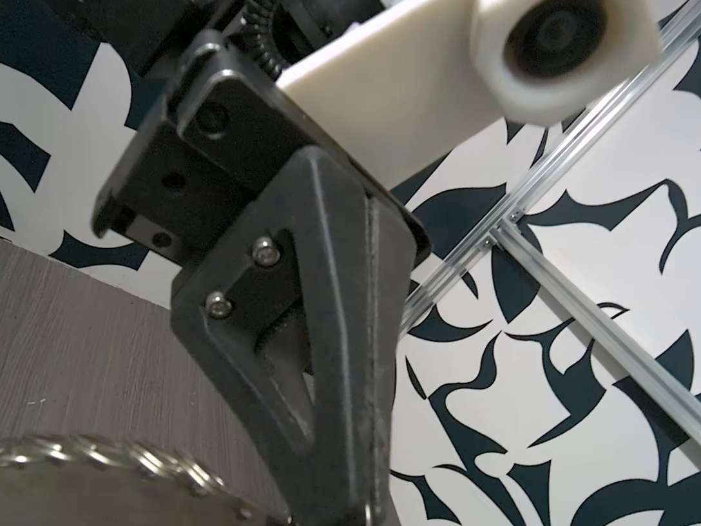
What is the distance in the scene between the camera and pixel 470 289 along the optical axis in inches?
32.08

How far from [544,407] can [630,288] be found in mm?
190

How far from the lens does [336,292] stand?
0.095 metres

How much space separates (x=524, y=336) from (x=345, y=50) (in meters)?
0.663

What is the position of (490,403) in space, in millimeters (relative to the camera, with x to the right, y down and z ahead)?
(218, 212, 684)

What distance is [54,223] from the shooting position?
60.1 centimetres

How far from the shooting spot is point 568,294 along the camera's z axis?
2.143ft

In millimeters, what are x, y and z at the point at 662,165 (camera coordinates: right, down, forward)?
(437, -123, 665)

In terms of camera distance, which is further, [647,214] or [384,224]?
[647,214]

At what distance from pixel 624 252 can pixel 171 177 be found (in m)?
0.685

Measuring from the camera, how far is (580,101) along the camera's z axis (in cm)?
10.6

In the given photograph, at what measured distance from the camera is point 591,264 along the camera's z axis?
0.670 metres

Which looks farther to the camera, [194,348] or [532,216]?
[532,216]

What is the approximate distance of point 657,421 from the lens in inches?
20.70

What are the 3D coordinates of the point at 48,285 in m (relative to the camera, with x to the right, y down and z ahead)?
(-0.383, 0.027, 0.519)

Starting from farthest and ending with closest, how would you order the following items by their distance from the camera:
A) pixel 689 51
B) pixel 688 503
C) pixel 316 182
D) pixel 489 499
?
pixel 689 51
pixel 489 499
pixel 688 503
pixel 316 182

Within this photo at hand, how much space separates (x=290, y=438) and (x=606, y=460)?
0.593 meters

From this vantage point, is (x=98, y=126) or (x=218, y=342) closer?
(x=218, y=342)

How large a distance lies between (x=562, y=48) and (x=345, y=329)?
72 mm

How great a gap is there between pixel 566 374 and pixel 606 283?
5.27 inches

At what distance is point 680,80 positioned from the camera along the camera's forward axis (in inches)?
27.66

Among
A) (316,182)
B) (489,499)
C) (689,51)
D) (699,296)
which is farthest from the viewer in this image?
(689,51)

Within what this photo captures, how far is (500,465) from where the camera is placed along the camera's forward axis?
62.9 cm
